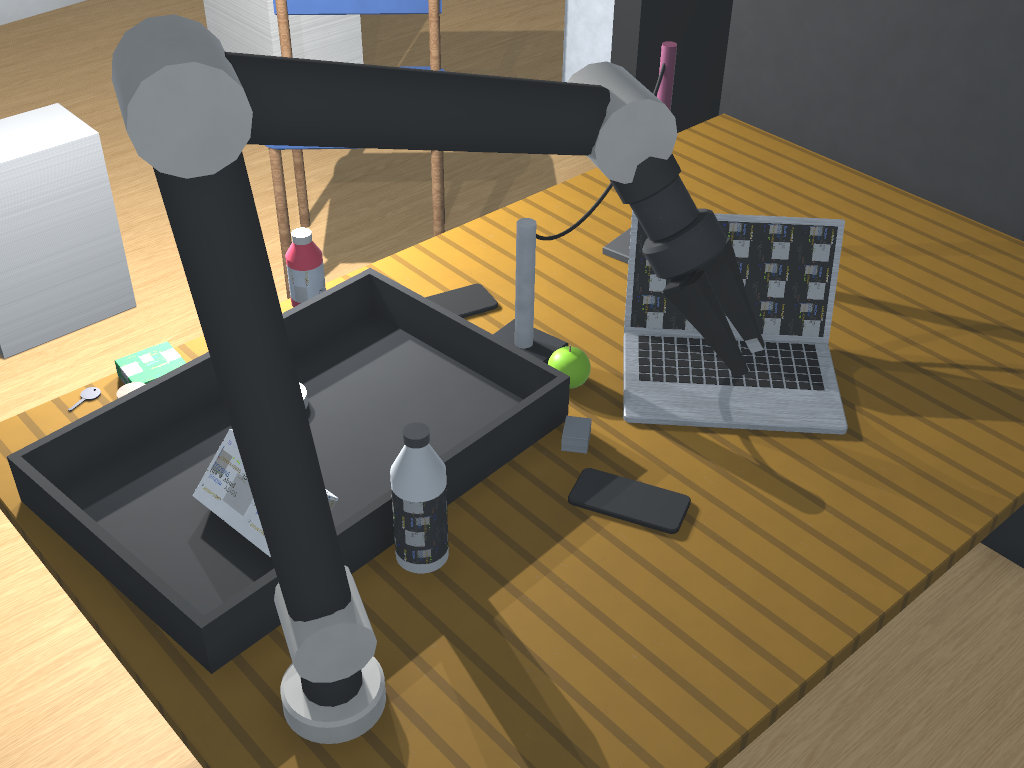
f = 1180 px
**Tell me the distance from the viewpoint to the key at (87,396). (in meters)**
1.67

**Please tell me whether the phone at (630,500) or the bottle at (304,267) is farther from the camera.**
bottle

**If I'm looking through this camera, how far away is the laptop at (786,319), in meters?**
1.77

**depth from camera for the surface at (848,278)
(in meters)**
1.94

